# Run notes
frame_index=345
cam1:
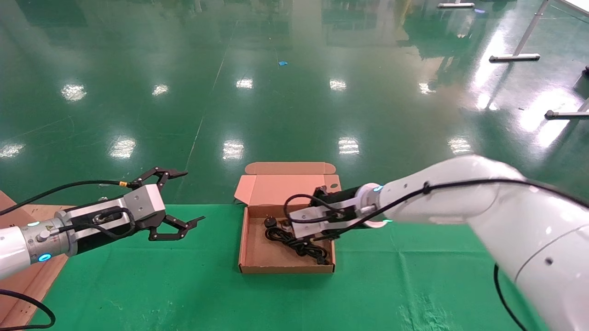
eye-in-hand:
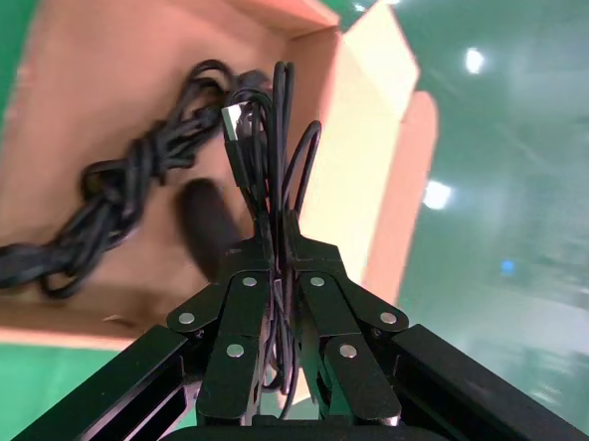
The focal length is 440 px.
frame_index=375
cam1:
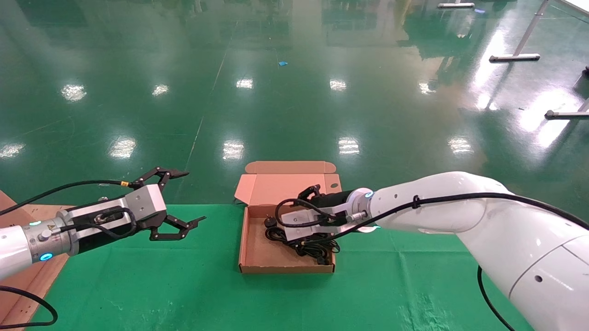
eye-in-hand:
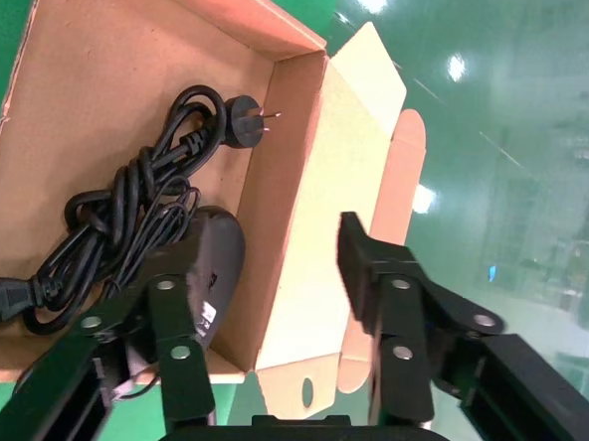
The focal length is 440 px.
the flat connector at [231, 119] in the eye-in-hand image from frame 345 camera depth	14.7 centimetres
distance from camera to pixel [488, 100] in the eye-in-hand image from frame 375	62.3 centimetres
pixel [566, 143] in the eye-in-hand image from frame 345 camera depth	80.8 centimetres
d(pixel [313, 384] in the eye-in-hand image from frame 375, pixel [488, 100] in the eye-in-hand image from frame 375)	45.6 centimetres
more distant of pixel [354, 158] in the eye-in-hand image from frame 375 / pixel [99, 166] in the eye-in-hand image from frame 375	pixel [354, 158] in the eye-in-hand image from frame 375
